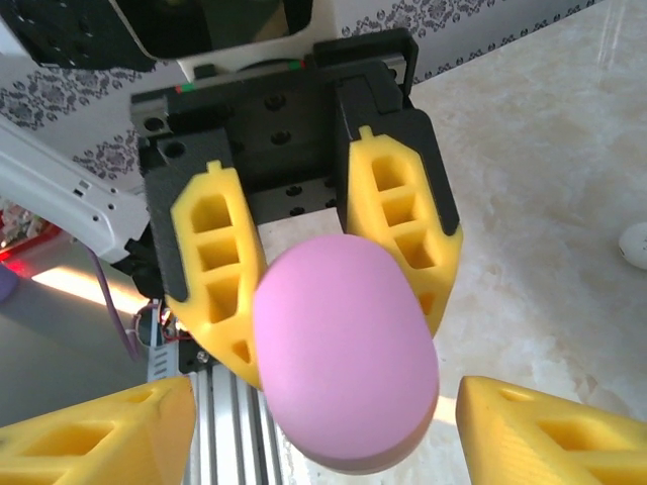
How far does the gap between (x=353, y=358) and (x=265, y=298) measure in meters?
0.026

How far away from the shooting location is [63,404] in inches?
19.32

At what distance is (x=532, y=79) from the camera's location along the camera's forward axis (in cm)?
56.5

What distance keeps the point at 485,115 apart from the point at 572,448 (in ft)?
1.837

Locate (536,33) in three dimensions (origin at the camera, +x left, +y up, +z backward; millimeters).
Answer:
(-336, 337, -621)

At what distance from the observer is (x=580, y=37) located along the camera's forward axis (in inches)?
22.92

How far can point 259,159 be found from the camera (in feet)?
0.461

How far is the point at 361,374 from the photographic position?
3.19 inches

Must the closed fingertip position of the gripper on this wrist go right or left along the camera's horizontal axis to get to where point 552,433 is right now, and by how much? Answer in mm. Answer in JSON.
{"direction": "right", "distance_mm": 40}

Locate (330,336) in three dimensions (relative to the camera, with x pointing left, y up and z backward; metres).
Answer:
(-0.001, -0.020, -0.087)

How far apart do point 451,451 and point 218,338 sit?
0.306m

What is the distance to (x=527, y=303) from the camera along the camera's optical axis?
0.384 m

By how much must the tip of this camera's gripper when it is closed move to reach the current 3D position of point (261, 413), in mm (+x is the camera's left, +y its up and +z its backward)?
(66, -138, -319)

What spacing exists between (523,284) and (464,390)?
351 millimetres

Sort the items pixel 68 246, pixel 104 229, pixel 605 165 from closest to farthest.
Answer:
pixel 104 229
pixel 605 165
pixel 68 246

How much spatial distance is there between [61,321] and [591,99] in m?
0.800

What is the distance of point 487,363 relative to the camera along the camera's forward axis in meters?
0.365

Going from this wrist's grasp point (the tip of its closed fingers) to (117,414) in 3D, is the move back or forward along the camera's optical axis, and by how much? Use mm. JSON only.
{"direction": "back", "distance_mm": 22}

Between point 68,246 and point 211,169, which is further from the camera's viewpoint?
point 68,246

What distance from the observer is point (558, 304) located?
37.4 cm

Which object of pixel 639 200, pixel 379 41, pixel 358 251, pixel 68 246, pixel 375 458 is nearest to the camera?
pixel 375 458

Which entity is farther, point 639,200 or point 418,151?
point 639,200

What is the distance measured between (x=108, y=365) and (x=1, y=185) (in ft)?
0.922

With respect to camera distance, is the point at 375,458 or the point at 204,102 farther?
the point at 204,102

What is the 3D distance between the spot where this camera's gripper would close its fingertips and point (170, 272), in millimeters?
51

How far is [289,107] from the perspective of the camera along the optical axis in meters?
0.125

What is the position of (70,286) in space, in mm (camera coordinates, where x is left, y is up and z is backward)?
(407, -64, -633)
